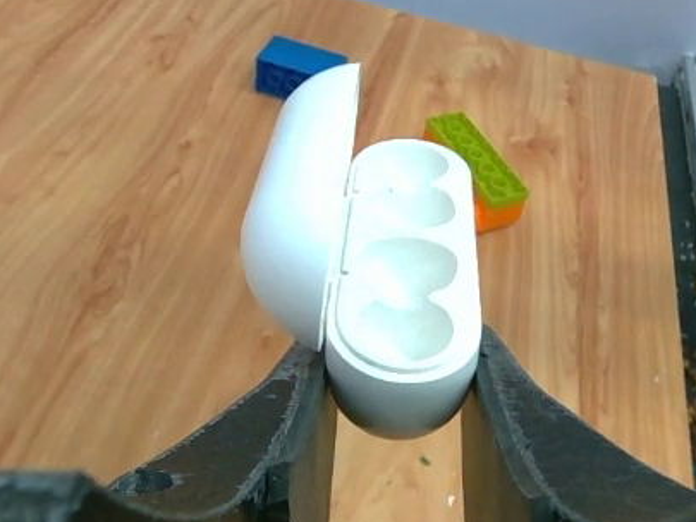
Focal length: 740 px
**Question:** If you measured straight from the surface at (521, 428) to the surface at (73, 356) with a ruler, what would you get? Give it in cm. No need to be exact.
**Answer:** 38

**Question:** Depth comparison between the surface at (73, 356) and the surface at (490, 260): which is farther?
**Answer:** surface at (490, 260)

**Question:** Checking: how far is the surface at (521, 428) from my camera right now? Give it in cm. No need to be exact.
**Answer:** 9

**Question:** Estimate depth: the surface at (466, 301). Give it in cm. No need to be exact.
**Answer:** 11

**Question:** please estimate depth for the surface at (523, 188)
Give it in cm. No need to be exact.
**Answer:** 52

